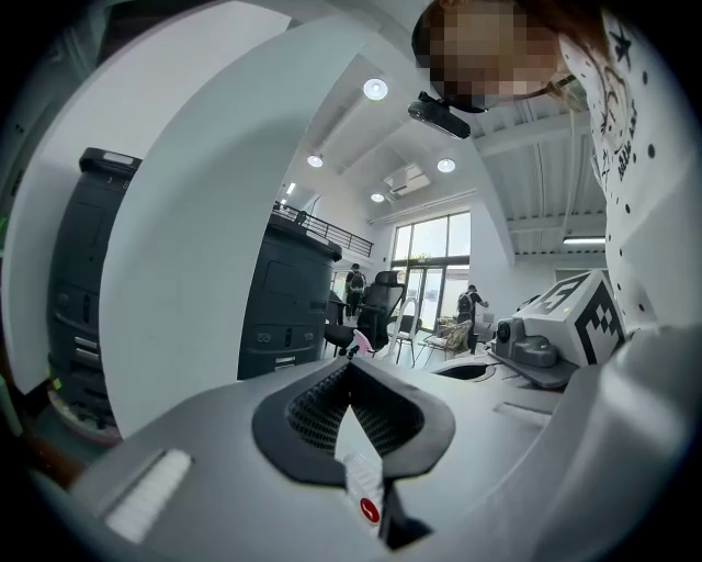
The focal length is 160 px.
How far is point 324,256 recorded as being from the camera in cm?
80.2

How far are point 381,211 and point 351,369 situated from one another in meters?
7.537

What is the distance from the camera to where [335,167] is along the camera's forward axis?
5.516m

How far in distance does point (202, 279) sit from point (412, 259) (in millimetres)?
6401

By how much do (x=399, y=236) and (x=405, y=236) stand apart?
10.99 inches

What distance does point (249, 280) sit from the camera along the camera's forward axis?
195 mm

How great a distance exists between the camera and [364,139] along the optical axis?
13.479ft

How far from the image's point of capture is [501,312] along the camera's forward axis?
3.228 metres

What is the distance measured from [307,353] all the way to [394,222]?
6917 millimetres

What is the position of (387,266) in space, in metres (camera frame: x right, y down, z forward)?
(1.556, -0.493, 6.760)

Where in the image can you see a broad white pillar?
(187,220)

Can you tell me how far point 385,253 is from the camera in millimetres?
6917

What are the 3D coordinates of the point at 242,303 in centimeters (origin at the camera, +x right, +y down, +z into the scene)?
(-13.8, 3.3, 19.0)

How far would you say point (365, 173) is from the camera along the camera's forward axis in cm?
547.5

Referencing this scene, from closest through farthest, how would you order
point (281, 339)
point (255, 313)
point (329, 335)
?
1. point (255, 313)
2. point (281, 339)
3. point (329, 335)

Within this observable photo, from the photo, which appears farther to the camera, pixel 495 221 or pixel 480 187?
pixel 495 221

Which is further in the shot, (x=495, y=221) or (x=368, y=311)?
(x=495, y=221)

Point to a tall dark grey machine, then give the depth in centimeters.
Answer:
[287,296], 66.6 centimeters

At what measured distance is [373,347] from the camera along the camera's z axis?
1278 mm
